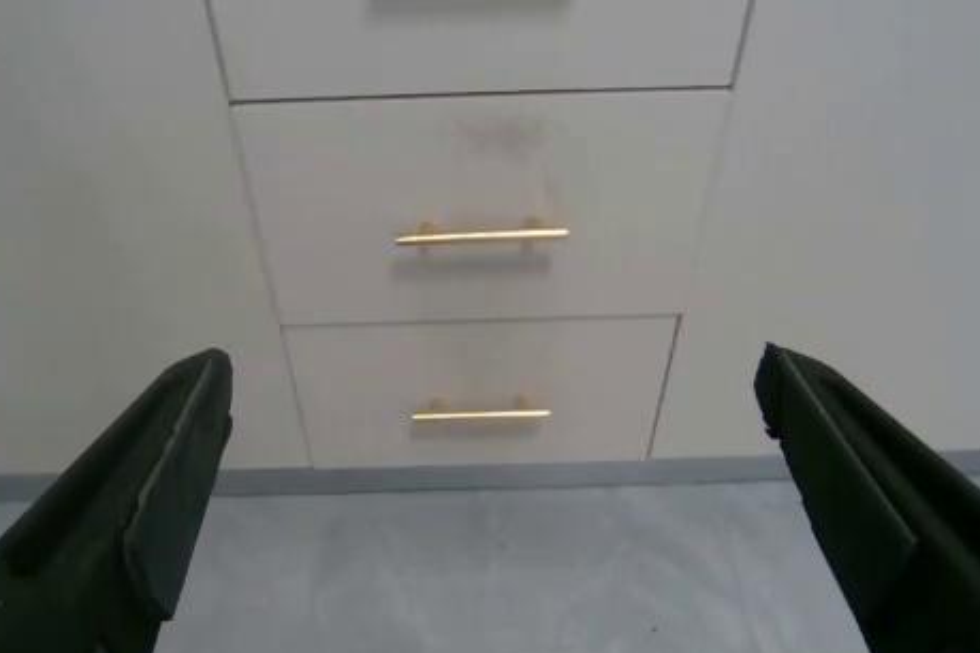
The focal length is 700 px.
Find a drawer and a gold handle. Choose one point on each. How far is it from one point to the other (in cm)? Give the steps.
Drawer: at (575, 370), depth ≈ 77.4 cm
Gold handle: at (524, 412), depth ≈ 79.2 cm
Difference across the image ≈ 7.3 cm
Depth difference = 79.2 - 77.4 = 1.8 cm
Total distance = sqrt(difference across the image^2 + depth difference^2) = sqrt(7.3^2 + 1.8^2) = 7.5 cm
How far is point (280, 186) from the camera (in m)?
0.61
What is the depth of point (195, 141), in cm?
57.9
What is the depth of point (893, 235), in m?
0.67
